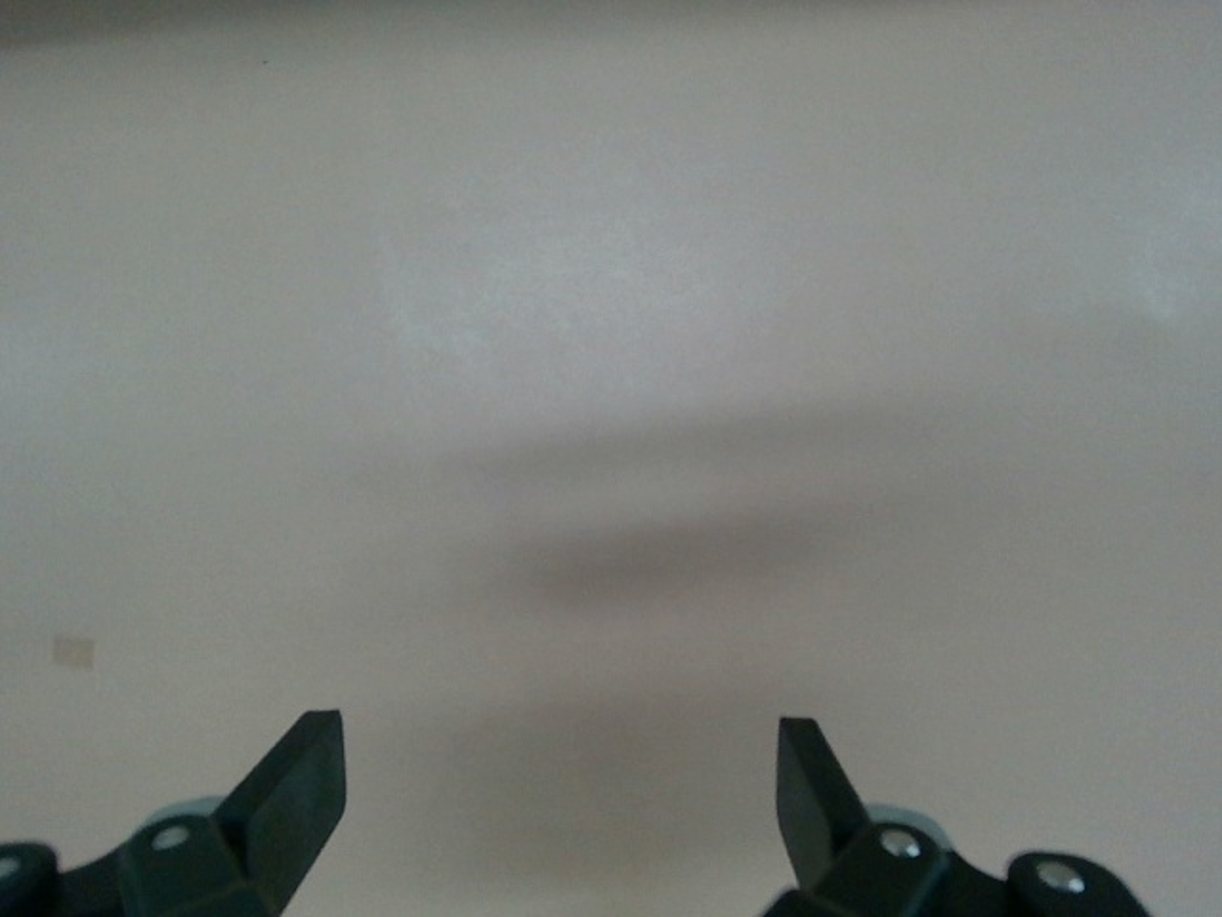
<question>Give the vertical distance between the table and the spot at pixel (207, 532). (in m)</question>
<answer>0.000m.</answer>
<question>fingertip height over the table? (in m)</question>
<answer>0.379m.</answer>
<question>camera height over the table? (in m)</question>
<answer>0.534m.</answer>
